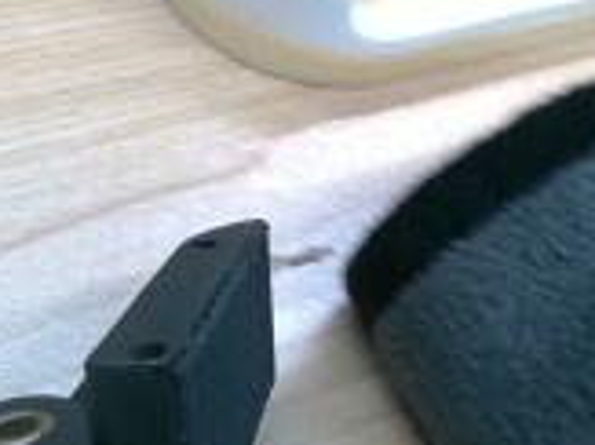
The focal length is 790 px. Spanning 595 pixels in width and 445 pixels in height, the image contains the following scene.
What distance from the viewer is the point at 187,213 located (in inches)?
5.19

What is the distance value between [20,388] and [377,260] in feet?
0.174

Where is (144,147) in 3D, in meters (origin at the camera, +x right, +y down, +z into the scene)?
(-0.025, -0.012, 0.136)

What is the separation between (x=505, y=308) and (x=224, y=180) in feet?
0.171

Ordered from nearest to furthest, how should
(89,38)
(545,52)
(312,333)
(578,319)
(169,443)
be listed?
(169,443), (578,319), (312,333), (89,38), (545,52)

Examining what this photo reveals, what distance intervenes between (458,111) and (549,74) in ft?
0.094

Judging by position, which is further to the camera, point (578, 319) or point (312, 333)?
point (312, 333)

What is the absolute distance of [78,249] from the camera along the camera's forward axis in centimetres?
12.4

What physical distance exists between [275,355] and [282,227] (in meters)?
0.024

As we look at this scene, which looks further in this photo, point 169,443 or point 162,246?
point 162,246

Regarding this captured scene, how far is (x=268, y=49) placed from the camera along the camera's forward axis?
0.146m

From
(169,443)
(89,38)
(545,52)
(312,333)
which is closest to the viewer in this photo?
(169,443)

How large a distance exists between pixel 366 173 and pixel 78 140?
4.9 centimetres

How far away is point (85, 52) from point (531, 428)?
97 mm

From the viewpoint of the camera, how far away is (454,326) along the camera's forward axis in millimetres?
113

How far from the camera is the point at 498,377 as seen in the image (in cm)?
11.0

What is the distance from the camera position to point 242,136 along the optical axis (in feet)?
0.467

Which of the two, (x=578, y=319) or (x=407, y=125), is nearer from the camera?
(x=578, y=319)

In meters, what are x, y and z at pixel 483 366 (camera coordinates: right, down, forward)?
(0.027, 0.021, 0.111)

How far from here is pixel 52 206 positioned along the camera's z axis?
12.7 centimetres

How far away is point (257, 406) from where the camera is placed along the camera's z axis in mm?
100

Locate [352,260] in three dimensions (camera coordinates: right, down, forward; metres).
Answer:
(0.009, 0.006, 0.126)

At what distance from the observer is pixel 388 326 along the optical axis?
11.8 cm
